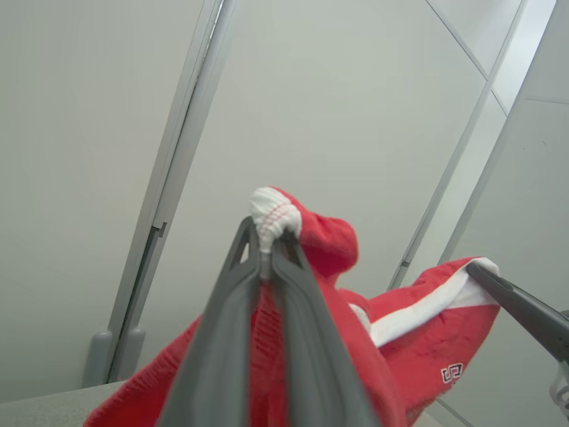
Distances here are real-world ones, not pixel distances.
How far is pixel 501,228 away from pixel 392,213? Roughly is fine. Looks like 36 cm.
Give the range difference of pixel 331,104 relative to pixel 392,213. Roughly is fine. About -36 cm.
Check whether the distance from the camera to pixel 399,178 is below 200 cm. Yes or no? yes
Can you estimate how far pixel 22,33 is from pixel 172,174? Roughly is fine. Somewhere around 31 cm.
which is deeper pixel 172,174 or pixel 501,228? The farther one is pixel 501,228.
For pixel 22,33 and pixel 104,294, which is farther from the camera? The farther one is pixel 104,294.
